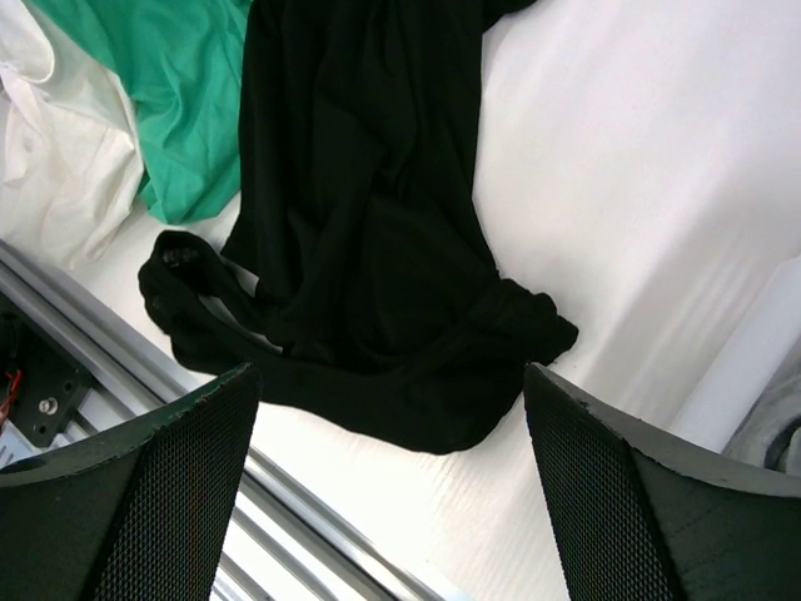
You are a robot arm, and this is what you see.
Would the horizontal pixel coordinate of the centre be smaller than that of the grey garment at (766,441)?
Answer: yes
Would the white garment at (73,159) survive a crop that discards the left half of the image?
Answer: no
